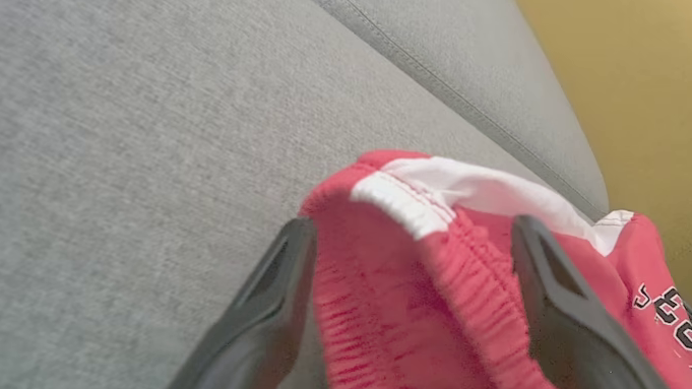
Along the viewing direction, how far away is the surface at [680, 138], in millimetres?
704
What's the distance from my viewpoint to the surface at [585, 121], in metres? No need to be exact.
0.88
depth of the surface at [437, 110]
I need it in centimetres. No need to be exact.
32
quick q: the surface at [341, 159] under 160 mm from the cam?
No
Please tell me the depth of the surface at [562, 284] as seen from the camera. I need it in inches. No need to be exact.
3
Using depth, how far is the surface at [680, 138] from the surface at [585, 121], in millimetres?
194
